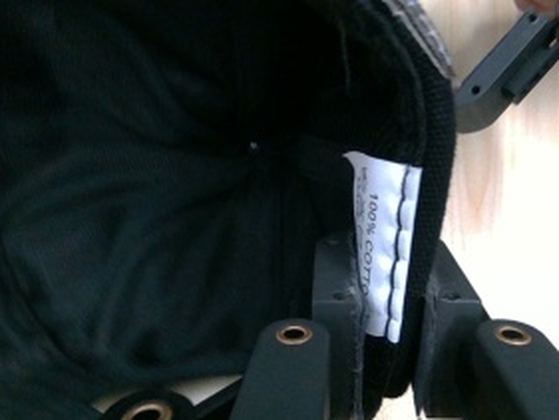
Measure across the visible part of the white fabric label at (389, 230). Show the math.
Real size ≈ 3.1 cm
Edge pixels: (383, 161), (399, 327)
Apparent size = √((399 − 383)² + (327 − 161)²) = 167 px
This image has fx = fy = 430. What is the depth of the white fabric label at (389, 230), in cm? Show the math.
Distance = focal length × real size / apparent size = 430 × 3.1 / 167 = 8.0 cm
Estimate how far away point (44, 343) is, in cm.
17.2
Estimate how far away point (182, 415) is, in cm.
5.8
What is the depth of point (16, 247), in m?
0.180
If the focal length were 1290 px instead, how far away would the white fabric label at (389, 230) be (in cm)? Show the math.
Distance = focal length × real size / apparent size = 1290 × 3.1 / 167 = 23.9 cm
